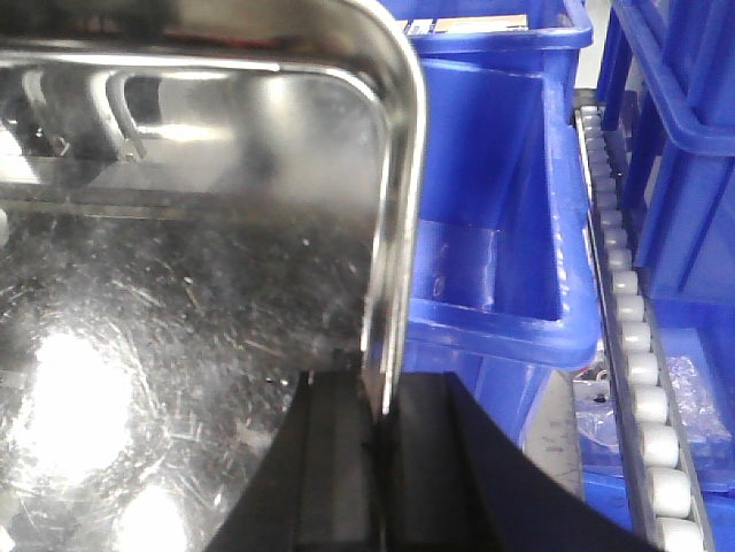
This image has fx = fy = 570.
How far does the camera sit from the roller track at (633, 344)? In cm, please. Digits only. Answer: 49.9
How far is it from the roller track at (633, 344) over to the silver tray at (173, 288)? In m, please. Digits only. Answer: 0.443
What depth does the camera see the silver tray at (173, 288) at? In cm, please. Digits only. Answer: 16.7
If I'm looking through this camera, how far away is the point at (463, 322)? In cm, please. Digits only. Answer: 28.6
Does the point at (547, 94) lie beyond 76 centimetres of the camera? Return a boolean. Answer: false
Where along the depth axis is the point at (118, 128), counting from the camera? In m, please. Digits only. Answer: 0.195
